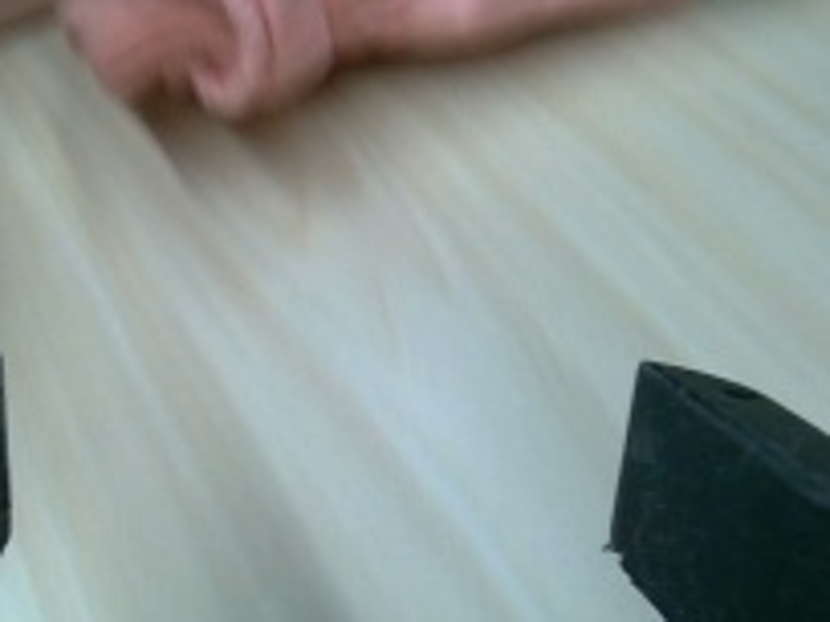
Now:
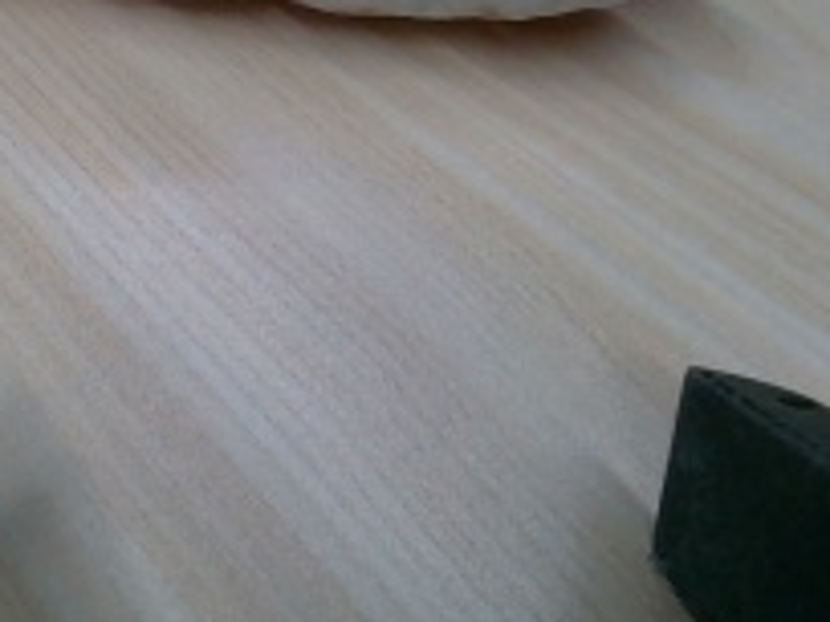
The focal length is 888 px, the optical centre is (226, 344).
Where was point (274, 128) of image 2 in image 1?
out of view
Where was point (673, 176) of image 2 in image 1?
out of view
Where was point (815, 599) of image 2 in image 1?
on the gripper
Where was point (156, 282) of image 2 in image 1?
out of view
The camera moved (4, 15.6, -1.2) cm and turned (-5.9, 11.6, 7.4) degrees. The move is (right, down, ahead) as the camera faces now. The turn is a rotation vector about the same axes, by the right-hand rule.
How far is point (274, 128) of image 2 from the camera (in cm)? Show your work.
In image 1: out of view, so can't triangulate
Depth ~ 13.5 cm
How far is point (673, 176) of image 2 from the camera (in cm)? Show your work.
In image 1: out of view, so can't triangulate
Depth ~ 13.1 cm
